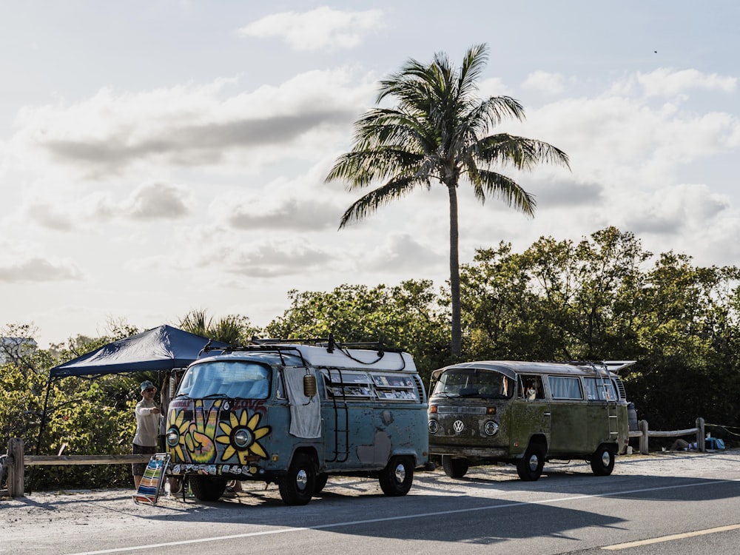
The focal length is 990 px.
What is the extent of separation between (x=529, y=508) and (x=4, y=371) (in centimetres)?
1308

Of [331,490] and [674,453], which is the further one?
[674,453]

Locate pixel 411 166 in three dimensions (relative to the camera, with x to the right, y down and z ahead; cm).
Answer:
(126, -339, 3034)

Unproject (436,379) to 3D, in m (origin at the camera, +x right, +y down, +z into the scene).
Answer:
(1.41, 2.16, 21.00)

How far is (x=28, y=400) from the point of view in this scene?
1928 centimetres

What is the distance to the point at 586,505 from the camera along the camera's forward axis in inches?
575

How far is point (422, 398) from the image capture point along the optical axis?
17781 millimetres

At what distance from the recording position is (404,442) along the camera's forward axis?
1697cm

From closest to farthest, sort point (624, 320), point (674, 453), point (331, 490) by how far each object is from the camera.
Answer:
point (331, 490) → point (674, 453) → point (624, 320)

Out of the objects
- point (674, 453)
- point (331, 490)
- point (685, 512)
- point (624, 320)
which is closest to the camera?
point (685, 512)

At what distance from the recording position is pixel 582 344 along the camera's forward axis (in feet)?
114

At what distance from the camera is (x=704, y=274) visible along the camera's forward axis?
47.5 metres

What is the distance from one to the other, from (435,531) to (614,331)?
24.3 metres

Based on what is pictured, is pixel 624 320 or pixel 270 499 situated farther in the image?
pixel 624 320

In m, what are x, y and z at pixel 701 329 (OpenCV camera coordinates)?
(14.48, 2.28, 43.19)

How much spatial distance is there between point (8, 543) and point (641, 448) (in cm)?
2177

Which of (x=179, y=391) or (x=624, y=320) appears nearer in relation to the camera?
(x=179, y=391)

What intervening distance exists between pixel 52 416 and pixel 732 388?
86.5 feet

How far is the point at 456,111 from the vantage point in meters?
30.2

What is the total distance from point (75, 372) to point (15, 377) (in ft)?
11.7

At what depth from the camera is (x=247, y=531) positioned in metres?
11.6

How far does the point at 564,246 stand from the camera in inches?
1499

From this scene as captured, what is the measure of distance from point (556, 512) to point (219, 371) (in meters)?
5.36
